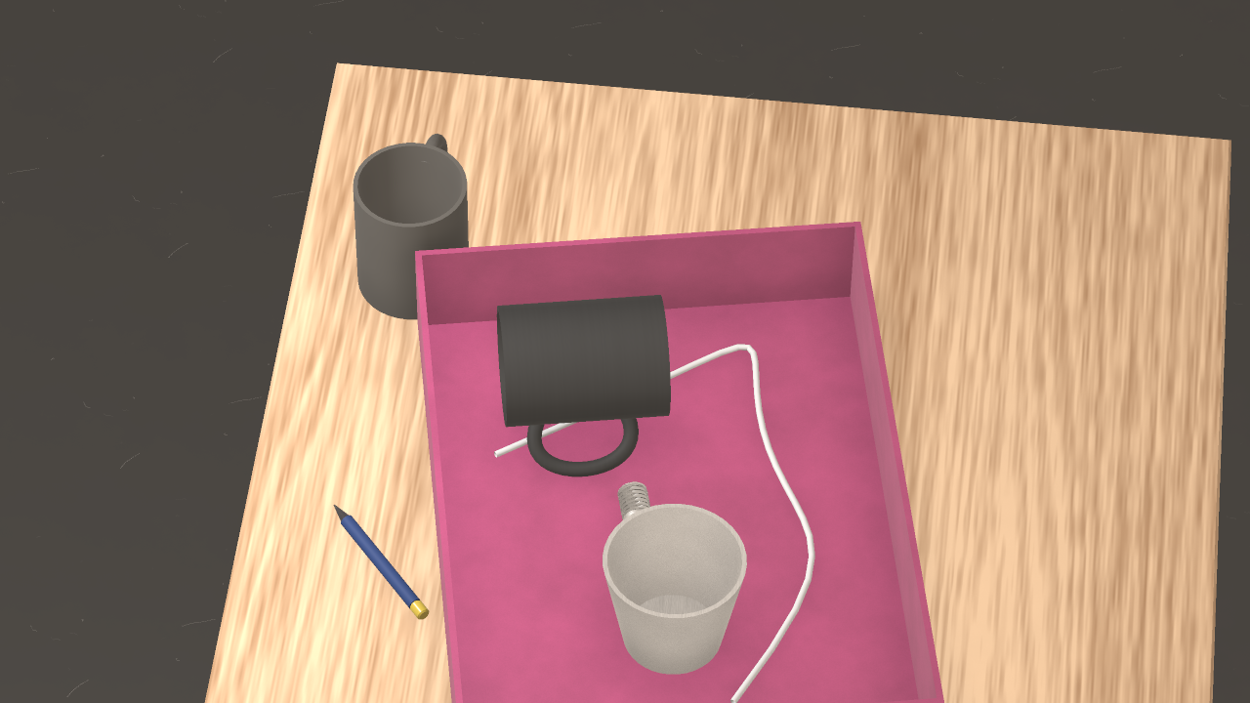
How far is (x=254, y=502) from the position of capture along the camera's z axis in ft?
10.023

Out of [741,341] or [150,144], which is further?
[150,144]

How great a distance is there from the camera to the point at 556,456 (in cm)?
307.9

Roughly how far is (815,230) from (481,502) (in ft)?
0.961

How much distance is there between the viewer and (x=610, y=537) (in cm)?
293.7

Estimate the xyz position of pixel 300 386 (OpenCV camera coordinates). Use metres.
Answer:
(-0.218, 0.023, 3.120)

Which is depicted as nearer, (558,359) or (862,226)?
(558,359)

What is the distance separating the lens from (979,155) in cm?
326.1

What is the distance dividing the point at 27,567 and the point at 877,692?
104.3 centimetres

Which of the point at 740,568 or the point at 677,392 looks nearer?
the point at 740,568

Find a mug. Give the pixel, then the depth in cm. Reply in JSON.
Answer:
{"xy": [583, 370], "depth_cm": 301.9}

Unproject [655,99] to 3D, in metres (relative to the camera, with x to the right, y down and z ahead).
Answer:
(0.022, -0.179, 3.294)

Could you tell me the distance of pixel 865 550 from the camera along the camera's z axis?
3.031 m

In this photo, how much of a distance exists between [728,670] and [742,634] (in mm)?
30

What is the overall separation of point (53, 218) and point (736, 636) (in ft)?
3.994

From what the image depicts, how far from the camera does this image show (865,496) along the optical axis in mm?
3059

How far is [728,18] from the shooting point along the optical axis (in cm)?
418.4

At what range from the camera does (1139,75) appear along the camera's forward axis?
4.142m
